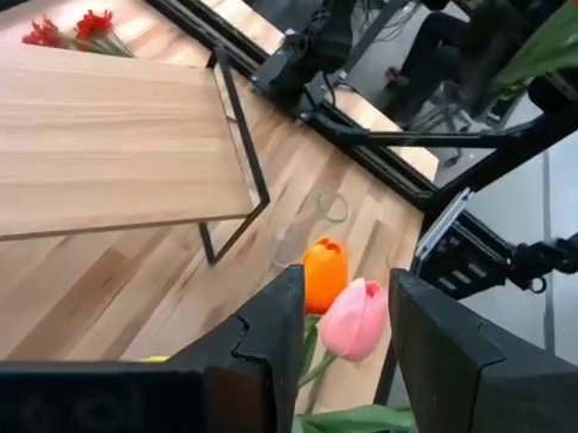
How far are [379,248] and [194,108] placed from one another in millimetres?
393

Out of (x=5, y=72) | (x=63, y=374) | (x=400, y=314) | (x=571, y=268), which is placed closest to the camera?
(x=63, y=374)

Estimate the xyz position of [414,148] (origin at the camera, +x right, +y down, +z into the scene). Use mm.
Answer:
(278, -150, 841)

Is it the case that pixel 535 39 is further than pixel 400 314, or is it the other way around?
pixel 535 39

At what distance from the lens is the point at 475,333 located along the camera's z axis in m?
0.066

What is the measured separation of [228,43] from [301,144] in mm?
239

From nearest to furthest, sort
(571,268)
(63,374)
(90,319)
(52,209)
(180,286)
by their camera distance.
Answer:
(63,374) → (52,209) → (90,319) → (180,286) → (571,268)

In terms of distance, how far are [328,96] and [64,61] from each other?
0.494m

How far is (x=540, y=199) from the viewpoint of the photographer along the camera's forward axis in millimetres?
2725

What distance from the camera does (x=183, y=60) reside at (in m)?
0.674

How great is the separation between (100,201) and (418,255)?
0.543 metres

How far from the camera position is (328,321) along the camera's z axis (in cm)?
21.5

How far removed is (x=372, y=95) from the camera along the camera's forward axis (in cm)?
230.3

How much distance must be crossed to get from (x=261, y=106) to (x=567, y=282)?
102.55 inches

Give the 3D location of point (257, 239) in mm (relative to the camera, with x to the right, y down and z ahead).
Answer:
(-45, 34, 575)

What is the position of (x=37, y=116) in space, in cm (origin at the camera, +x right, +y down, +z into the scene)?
(-22.2, -8.9, 36.1)

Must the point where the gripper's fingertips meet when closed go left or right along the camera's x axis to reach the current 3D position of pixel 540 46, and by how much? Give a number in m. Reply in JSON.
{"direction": "right", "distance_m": 0.180}

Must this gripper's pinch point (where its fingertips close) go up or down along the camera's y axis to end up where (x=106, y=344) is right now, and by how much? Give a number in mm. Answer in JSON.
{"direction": "down", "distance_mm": 119}

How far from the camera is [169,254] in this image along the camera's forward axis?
508 mm

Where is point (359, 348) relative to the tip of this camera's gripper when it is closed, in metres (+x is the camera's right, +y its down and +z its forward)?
(0.020, 0.051, 0.099)

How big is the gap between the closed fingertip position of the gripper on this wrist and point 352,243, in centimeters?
55.1

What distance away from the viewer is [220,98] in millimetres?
464

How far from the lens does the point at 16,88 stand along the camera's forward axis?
363mm

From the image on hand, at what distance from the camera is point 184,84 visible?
45.1 cm

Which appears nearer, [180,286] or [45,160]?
[45,160]

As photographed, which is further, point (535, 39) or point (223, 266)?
point (223, 266)

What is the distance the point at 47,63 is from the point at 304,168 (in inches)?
15.49
